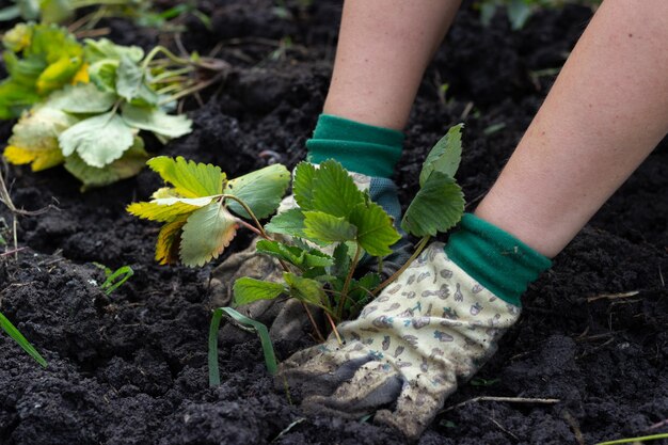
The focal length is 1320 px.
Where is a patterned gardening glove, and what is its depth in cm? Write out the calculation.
Position in the image: (417, 335)
Endpoints: (308, 412), (535, 252)
Span in pixels = √((535 − 308)² + (412 − 252)²) = 278 px
Real span ≈ 23.0 cm
Depth = focal length × real span ÷ span in pixels = 1320 × 23.0 ÷ 278 = 109.2 cm
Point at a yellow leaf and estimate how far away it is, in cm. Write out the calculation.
Position in the image: (161, 210)
Endpoints: (127, 210), (209, 201)
Span in pixels = √((209 − 127)² + (210 − 201)²) = 82 px
Real span ≈ 7.0 cm
Depth = focal length × real span ÷ span in pixels = 1320 × 7.0 ÷ 82 = 112.7 cm
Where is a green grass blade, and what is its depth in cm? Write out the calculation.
Position in the image: (245, 323)
Endpoints: (209, 338), (272, 346)
Span in pixels = √((272 − 209)² + (346 − 338)²) = 64 px
Real span ≈ 5.3 cm
Depth = focal length × real span ÷ span in pixels = 1320 × 5.3 ÷ 64 = 109.3 cm
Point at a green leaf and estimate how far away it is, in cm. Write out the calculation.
Position in the image: (111, 170)
Endpoints: (73, 175), (147, 157)
Span in pixels = √((147 − 73)² + (175 − 157)²) = 76 px
Real span ≈ 8.1 cm
Depth = focal length × real span ÷ span in pixels = 1320 × 8.1 ÷ 76 = 140.7 cm
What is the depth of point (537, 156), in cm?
109.5
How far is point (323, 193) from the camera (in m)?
1.07
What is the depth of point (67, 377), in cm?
110.9
